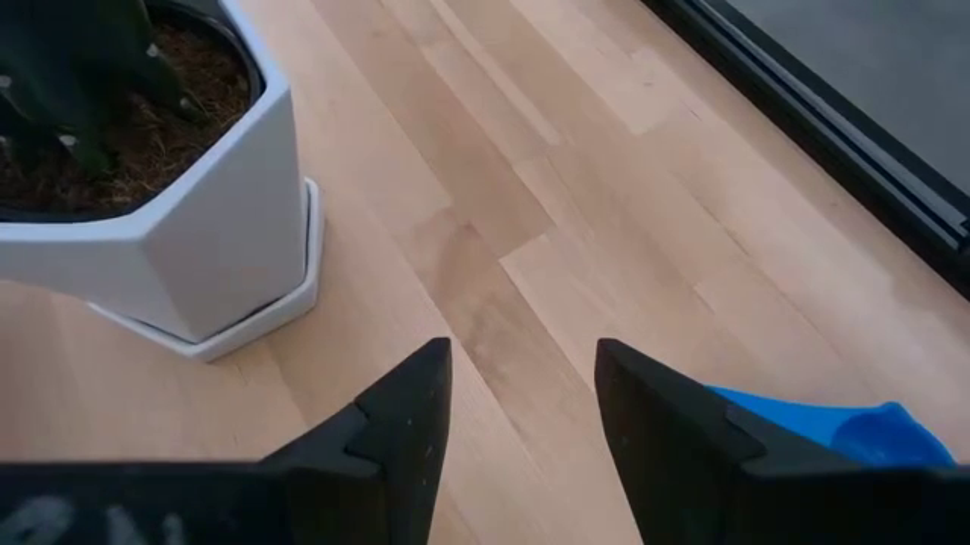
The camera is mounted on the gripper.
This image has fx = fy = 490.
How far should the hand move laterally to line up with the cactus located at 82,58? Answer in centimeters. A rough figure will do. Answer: 14 left
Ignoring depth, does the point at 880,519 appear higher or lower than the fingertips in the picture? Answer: lower
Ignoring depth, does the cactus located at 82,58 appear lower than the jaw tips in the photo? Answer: no
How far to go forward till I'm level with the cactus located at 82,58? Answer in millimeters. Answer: 68
